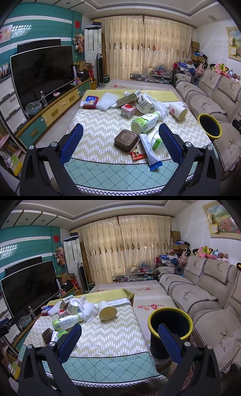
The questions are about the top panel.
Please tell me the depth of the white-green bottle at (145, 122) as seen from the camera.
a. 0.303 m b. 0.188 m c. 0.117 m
a
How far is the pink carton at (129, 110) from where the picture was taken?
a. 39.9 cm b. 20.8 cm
a
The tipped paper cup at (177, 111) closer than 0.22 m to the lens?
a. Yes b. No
b
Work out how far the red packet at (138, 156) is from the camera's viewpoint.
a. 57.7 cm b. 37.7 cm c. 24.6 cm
c
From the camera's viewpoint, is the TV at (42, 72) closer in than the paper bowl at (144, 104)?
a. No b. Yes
a
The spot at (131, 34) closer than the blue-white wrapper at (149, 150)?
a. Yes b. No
b
